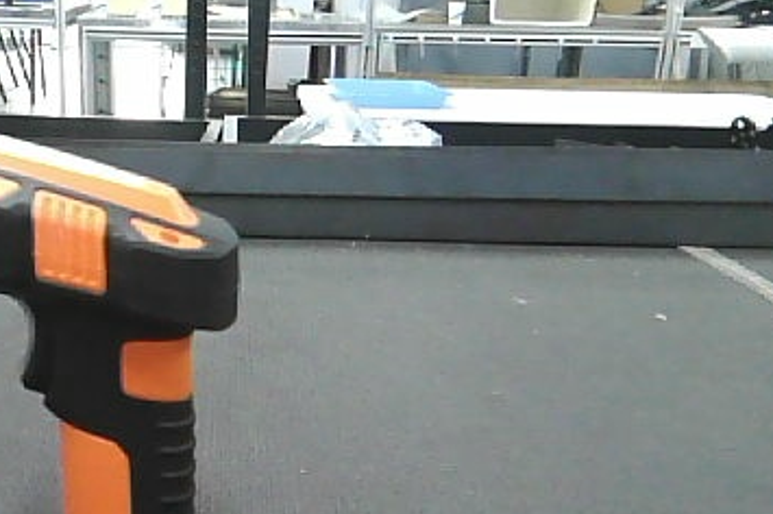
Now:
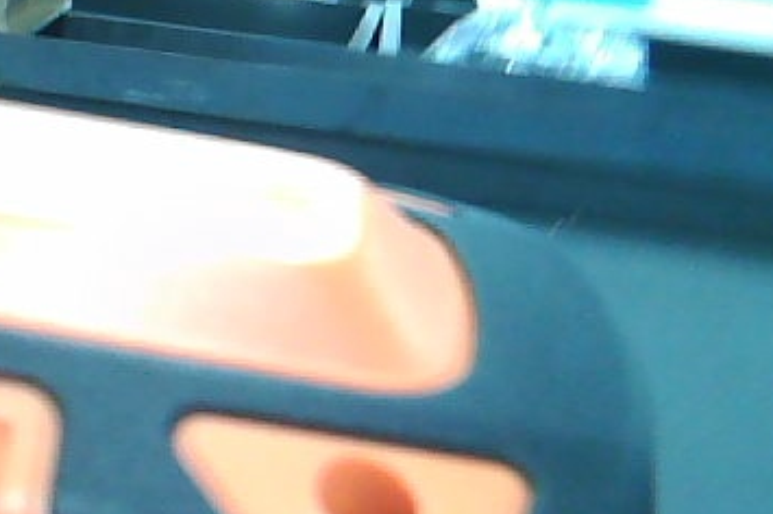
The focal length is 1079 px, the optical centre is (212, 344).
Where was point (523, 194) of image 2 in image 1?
[326, 223]
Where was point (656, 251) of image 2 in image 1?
[424, 251]
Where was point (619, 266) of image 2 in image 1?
[397, 262]
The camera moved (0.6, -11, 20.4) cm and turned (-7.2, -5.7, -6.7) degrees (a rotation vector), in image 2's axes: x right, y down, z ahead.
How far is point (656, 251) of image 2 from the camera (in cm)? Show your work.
Match in image 1: (424, 251)
Lens distortion: small
Corrected for the turn = (424, 251) rotated by (7.2, 5.7, 6.7) degrees = (561, 141)
Shift in y = 141 - 251 = -110 px
Pixels from centre = 141 - 344 = -203 px
Depth = (focal length * move down - pixels from centre * move ahead) / shift = (1079 * (-11) - (-203) * 20.4) / (-110) = (-11869 - (-4141.2)) / (-110) = -7727.8 / (-110) = 70.3 cm
